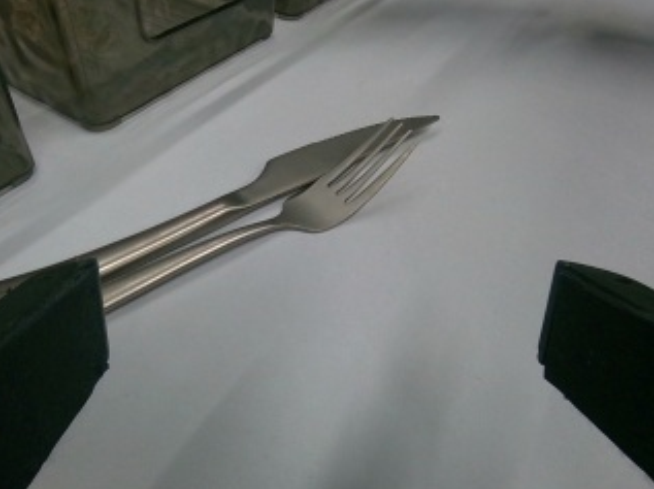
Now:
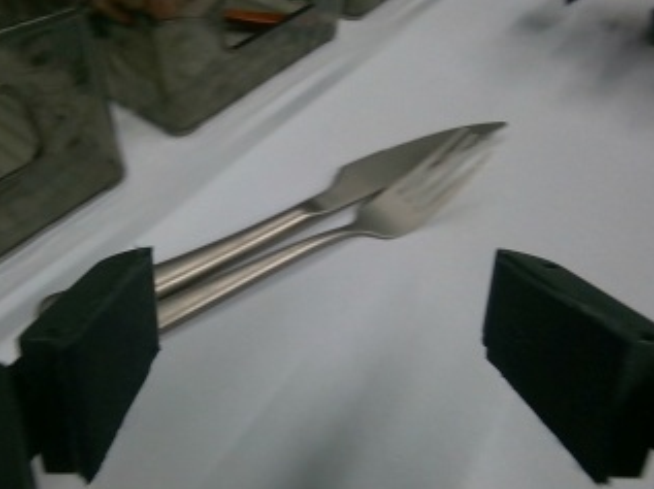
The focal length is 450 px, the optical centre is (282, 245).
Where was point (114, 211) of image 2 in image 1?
[18, 208]
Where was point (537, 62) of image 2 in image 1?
[471, 62]
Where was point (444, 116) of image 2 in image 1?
[378, 111]
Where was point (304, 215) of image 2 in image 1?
[225, 209]
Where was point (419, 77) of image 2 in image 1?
[355, 74]
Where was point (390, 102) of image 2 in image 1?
[324, 97]
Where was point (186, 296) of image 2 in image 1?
hidden
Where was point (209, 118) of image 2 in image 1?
[132, 113]
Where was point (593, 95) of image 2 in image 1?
[524, 93]
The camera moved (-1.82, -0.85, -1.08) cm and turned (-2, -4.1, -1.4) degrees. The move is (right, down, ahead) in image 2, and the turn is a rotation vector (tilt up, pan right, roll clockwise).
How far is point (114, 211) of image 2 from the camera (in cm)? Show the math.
Same point in image 1: (18, 208)
Lens distortion: small
Without the rotation = (18, 208) rotated by (2, 4.1, 1.4) degrees = (60, 188)
Shift in x = 60 - 114 = -54 px
Pixels from centre = 60 - 282 = -222 px
Depth = (focal length * move right - pixels from centre * move ahead) / shift = (450 * (-1.82) - (-222) * (-1.08)) / (-54) = (-819 - 239.76) / (-54) = -1058.76 / (-54) = 19.6 cm
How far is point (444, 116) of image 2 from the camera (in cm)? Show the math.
Same point in image 1: (378, 111)
Lens distortion: small
Without the rotation = (378, 111) rotated by (2, 4.1, 1.4) degrees = (417, 94)
Shift in x = 417 - 444 = -27 px
Pixels from centre = 417 - 282 = 135 px
Depth = (focal length * move right - pixels from centre * move ahead) / shift = (450 * (-1.82) - 135 * (-1.08)) / (-27) = (-819 - (-145.8)) / (-27) = -673.2 / (-27) = 24.9 cm
